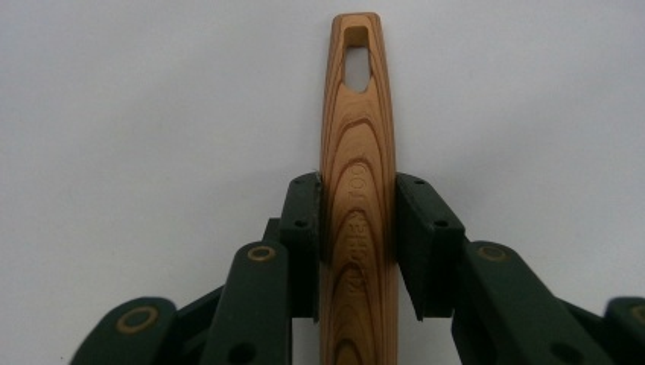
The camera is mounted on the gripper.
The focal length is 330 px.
If you measured straight from pixel (361, 175) to pixel (587, 116) with a ruler, what would you get?
Answer:
8.4 cm.
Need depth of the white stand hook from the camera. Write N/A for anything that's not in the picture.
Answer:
N/A
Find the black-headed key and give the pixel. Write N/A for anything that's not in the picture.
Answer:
N/A
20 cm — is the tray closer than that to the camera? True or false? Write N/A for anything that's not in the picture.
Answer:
N/A
Find a wooden handle and give the pixel. Write N/A for anything that's not in the picture.
Answer:
(358, 175)
